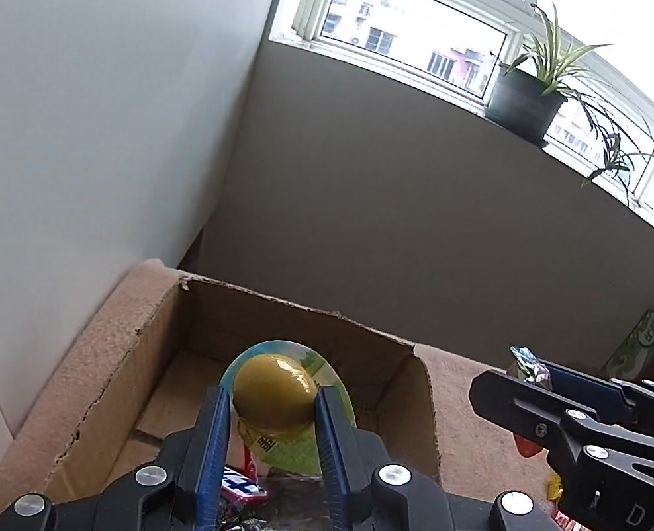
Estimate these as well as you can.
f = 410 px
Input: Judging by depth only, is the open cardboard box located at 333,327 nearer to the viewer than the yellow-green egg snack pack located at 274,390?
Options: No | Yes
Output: No
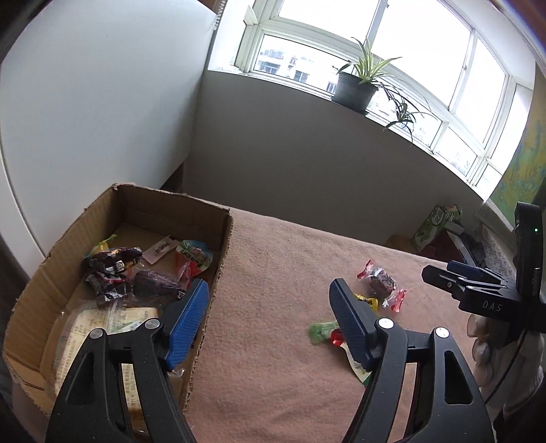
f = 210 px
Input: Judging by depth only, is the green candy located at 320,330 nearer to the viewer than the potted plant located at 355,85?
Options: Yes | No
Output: Yes
